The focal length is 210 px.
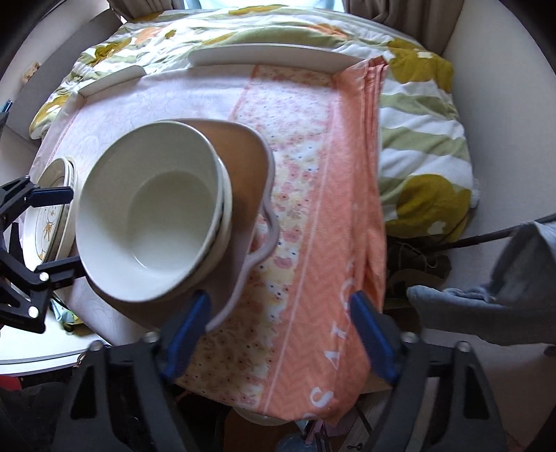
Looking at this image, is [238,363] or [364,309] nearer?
[364,309]

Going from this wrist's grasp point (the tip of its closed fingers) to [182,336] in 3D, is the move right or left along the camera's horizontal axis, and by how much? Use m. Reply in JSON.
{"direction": "left", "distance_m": 0.040}

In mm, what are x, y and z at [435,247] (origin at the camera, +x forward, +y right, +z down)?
(444, 410, 27)

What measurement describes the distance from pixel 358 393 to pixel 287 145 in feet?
0.76

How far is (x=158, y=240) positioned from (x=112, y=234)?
0.127 ft

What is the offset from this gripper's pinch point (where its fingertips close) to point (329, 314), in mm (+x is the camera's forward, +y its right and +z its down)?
(29, 40, 25)

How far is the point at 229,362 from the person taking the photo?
0.506ft

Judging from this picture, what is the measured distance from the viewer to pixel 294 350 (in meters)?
0.15

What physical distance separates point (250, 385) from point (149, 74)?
468 millimetres

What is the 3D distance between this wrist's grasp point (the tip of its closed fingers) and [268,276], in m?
0.04

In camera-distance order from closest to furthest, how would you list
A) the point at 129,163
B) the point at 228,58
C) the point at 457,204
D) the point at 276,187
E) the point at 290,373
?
the point at 129,163
the point at 290,373
the point at 276,187
the point at 228,58
the point at 457,204

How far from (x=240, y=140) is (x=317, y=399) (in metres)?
0.21

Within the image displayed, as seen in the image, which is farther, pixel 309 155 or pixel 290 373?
pixel 309 155

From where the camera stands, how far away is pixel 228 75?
0.22 meters

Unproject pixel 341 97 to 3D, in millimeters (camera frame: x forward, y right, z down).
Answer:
(204, 74, -164)

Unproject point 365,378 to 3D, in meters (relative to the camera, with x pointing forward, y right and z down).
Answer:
(0.129, 0.068, 0.111)

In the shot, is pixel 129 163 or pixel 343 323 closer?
pixel 129 163

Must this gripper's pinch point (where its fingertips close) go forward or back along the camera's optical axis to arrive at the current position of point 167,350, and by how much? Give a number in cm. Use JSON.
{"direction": "back", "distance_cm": 6.4}

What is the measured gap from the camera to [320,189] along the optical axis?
7.18 inches

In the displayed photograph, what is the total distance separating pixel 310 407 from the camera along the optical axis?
0.14 metres

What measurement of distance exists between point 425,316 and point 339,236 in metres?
0.23

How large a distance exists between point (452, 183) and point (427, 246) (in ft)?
0.63

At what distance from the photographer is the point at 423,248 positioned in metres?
0.49

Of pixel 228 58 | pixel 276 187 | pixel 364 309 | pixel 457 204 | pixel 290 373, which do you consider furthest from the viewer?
pixel 457 204

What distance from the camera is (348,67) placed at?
0.19 meters

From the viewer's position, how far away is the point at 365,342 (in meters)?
0.09

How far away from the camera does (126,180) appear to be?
124mm
